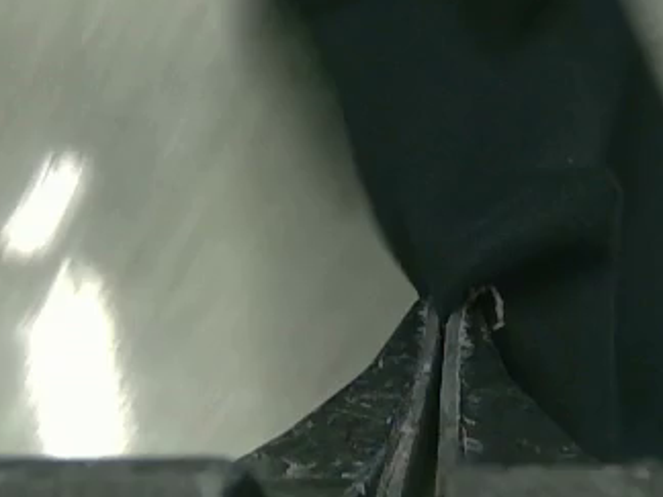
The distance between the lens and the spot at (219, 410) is 45.7 centimetres.
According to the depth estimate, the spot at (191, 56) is 53.8 centimetres from the camera.
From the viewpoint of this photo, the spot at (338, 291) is 48.3 centimetres away.
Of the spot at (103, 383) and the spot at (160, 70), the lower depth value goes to the spot at (103, 383).
